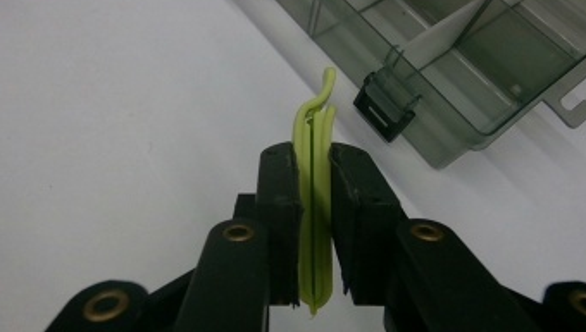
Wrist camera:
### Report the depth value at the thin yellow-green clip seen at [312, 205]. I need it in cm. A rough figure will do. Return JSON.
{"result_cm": 9}

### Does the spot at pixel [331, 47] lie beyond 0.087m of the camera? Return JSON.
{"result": true}

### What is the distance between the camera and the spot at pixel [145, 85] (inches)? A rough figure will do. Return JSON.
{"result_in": 7}

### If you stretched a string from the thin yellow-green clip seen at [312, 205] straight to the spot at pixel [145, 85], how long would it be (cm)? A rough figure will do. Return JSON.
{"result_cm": 13}

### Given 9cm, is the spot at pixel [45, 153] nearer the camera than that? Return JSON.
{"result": false}

